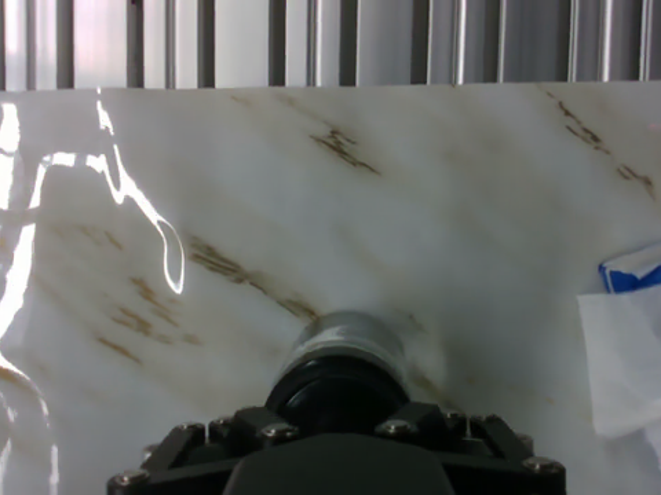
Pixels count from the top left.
range to the spot at (132, 205) = 0.36 metres
measured depth of the spot at (584, 343) = 0.35 metres
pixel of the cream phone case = cream phone case not found
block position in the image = no block in view
